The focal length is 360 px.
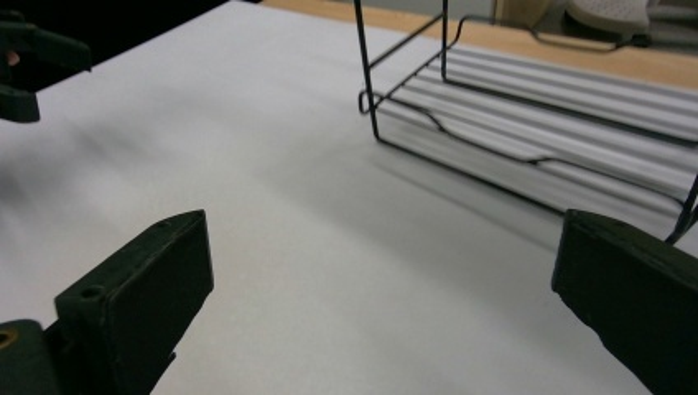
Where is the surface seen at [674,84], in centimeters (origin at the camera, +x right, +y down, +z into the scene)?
(28.1, -9.7, 30.7)

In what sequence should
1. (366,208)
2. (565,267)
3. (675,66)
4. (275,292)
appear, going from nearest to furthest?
(565,267) < (275,292) < (366,208) < (675,66)

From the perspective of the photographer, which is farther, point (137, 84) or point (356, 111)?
point (137, 84)

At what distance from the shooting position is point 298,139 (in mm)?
319

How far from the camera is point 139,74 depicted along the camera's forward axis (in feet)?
1.556

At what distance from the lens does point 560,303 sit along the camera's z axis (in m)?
0.186

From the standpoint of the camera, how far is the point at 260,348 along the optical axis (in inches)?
7.65

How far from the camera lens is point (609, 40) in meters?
1.476

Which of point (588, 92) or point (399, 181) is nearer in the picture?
point (399, 181)

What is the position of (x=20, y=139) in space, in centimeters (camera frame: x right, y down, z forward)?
(-37.0, -6.6, 40.1)

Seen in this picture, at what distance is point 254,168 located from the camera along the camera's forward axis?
0.300m

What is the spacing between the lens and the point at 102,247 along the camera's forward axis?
0.265m

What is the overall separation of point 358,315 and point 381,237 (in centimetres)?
5.4

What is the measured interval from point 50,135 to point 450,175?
0.433 meters

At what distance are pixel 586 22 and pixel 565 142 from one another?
1624 mm

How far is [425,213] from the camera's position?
24.1 centimetres

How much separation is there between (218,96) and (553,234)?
0.352m

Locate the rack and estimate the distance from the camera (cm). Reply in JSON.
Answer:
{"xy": [527, 106], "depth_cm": 30.1}
